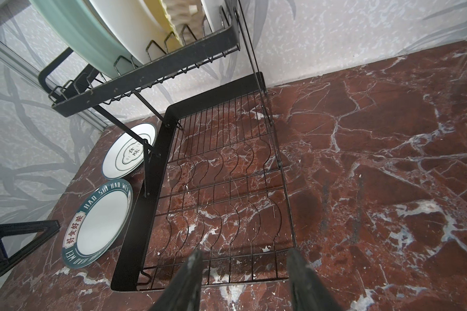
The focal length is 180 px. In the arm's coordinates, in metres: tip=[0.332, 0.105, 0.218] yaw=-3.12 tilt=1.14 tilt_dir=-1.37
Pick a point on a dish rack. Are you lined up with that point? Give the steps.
Dish rack: pixel (211, 204)
Going straight down, the gripper lands at: (295, 283)
Gap right in the image ≈ -0.150 m
Gap up in the image ≈ 0.128 m
Image right, in the arm's axes = (cos(yaw), sin(yaw)) = (cos(-3.12), sin(-3.12)) = (-1.000, -0.022)
Image up, in the arm's axes = (-sin(yaw), cos(yaw)) = (0.022, -1.000)
Move = gap right × image right + gap up × image up = -0.150 × (-1.000, -0.022) + 0.128 × (0.022, -1.000) = (0.153, -0.125) m
New position = tip + move = (0.332, 0.105) + (0.153, -0.125) = (0.485, -0.020) m
Length of the move = √(0.153² + (-0.125)²) = 0.198 m
Lined up (within 0.02 m)? 0.198 ≥ 0.02, so no
